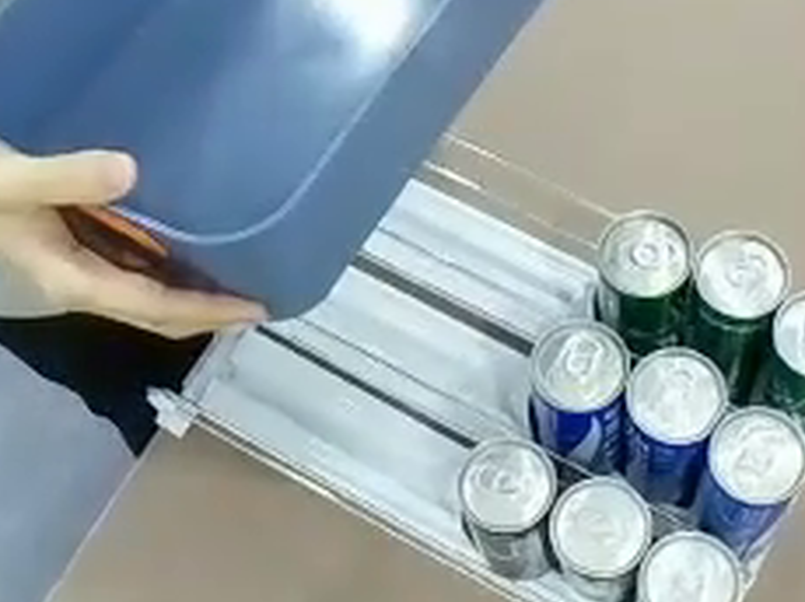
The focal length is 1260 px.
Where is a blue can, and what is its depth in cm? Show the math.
Position in the image: (761, 456)
Edges: (707, 453), (789, 500)
Apparent span = sqrt((789 - 707)^2 + (500 - 453)^2) = 95 px
True span ≈ 4.8 cm
Depth = focal length * true span / apparent span = 1260 * 4.8 / 95 = 63.7 cm
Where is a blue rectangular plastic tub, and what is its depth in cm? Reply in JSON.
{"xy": [271, 19], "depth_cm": 63.8}
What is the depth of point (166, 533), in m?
0.779
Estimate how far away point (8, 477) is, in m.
1.758
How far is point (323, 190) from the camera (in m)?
0.514
